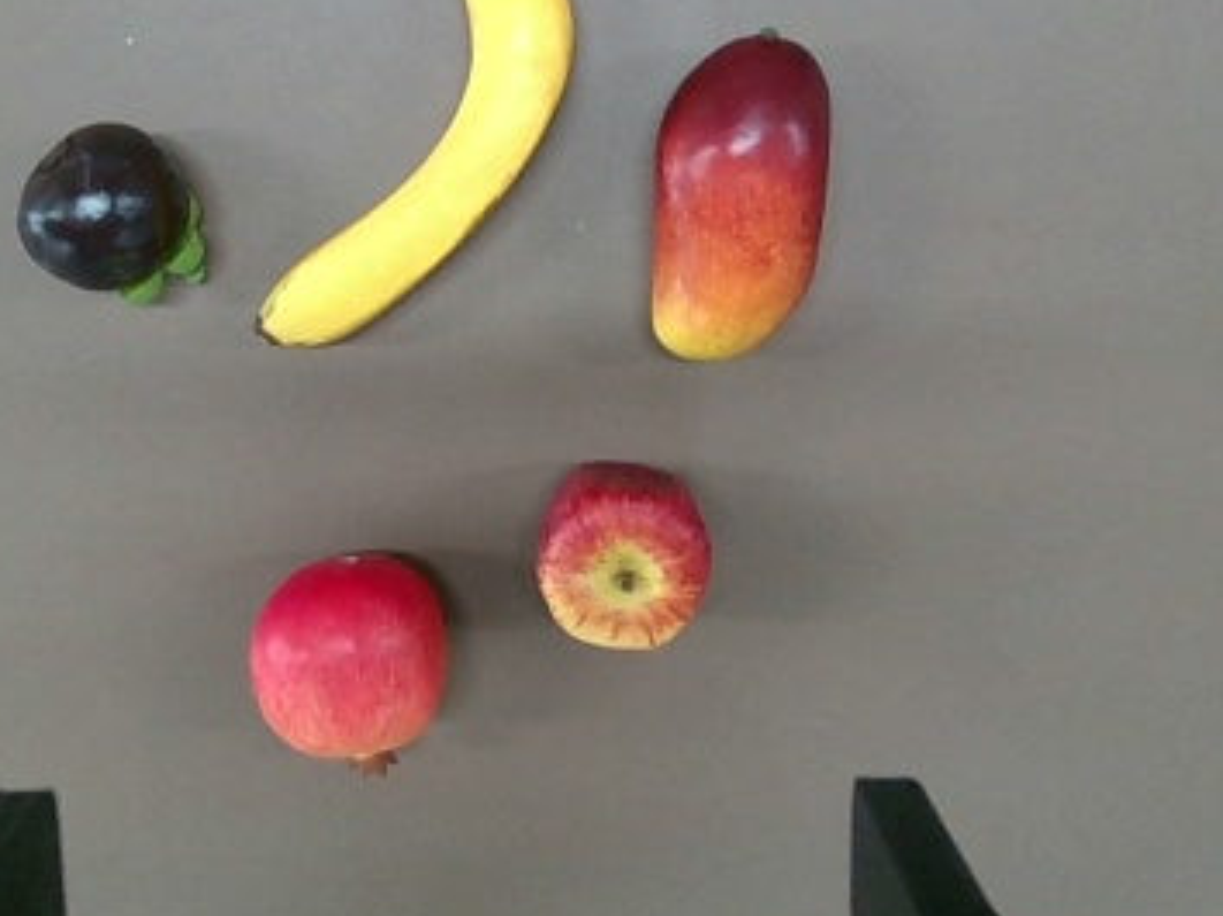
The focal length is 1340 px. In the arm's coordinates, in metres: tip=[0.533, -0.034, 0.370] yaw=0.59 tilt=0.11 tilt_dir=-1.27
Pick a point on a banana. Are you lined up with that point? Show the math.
Banana: pixel (350, 278)
Going straight down, the gripper lands at: (554, 279)
Error right in the picture: about -0.075 m
Error up in the picture: about 0.008 m
Picture right, in the arm's axes = (cos(yaw), sin(yaw)) = (cos(0.59), sin(0.59)) = (0.831, 0.556)
Picture up, in the arm's axes = (-sin(yaw), cos(yaw)) = (-0.556, 0.831)
Move = error right * picture right + error up * picture up = -0.075 * (0.831, 0.556) + 0.008 * (-0.556, 0.831) = (-0.067, -0.035) m
Target = tip + move = (0.533, -0.034) + (-0.067, -0.035) = (0.466, -0.069) m
Distance to move = sqrt((-0.067)^2 + (-0.035)^2) = 0.076 m
Lined up (within 0.02 m)? 0.076 >= 0.02, so no
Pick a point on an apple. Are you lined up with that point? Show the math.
Apple: pixel (627, 554)
Going straight down, the gripper lands at: (554, 279)
Error right in the picture: about 0.026 m
Error up in the picture: about -0.092 m
Picture right, in the arm's axes = (cos(yaw), sin(yaw)) = (cos(0.59), sin(0.59)) = (0.831, 0.556)
Picture up, in the arm's axes = (-sin(yaw), cos(yaw)) = (-0.556, 0.831)
Move = error right * picture right + error up * picture up = 0.026 * (0.831, 0.556) + (-0.092) * (-0.556, 0.831) = (0.073, -0.062) m
Target = tip + move = (0.533, -0.034) + (0.073, -0.062) = (0.606, -0.096) m
Distance to move = sqrt(0.073^2 + (-0.062)^2) = 0.096 m
Lined up (within 0.02 m)? 0.096 >= 0.02, so no
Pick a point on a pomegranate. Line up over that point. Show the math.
Pomegranate: pixel (350, 637)
Going straight down, the gripper lands at: (554, 279)
Error right in the picture: about -0.077 m
Error up in the picture: about -0.124 m
Picture right, in the arm's axes = (cos(yaw), sin(yaw)) = (cos(0.59), sin(0.59)) = (0.831, 0.556)
Picture up, in the arm's axes = (-sin(yaw), cos(yaw)) = (-0.556, 0.831)
Move = error right * picture right + error up * picture up = -0.077 * (0.831, 0.556) + (-0.124) * (-0.556, 0.831) = (0.005, -0.146) m
Target = tip + move = (0.533, -0.034) + (0.005, -0.146) = (0.538, -0.180) m
Distance to move = sqrt(0.005^2 + (-0.146)^2) = 0.146 m
Lined up already (within 0.02 m)? 0.146 >= 0.02, so no
